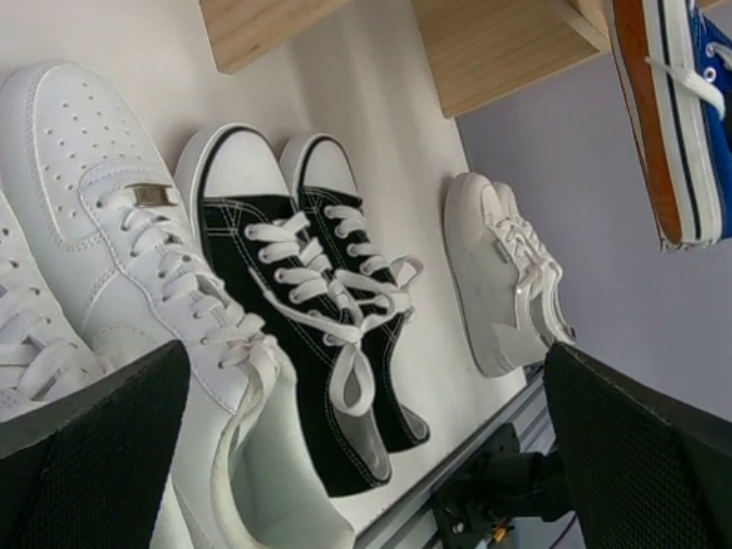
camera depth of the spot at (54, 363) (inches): 8
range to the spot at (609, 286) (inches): 32
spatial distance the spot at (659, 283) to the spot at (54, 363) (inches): 30
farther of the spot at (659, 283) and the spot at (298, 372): spot at (659, 283)
